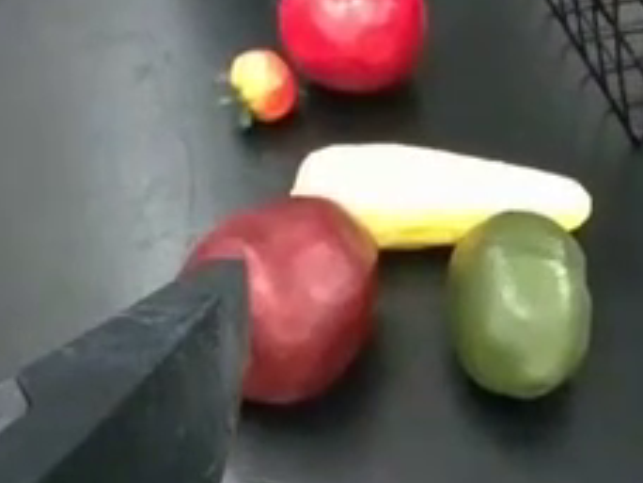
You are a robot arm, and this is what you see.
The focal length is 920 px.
From where this photo was taken, how far away is the surface at 328,26? Round it.
Around 42 cm
whats closer to the camera the surface at 148,394 or the surface at 531,88
The surface at 148,394
How far apart are the surface at 475,69 and the surface at 148,394 in real space, point to point? Round it.
Around 41 cm
Estimate the distance from the camera to the surface at 35,4. Round it.
Around 54 cm
Which one is more in the foreground, the surface at 286,425 or the surface at 142,283?
The surface at 286,425
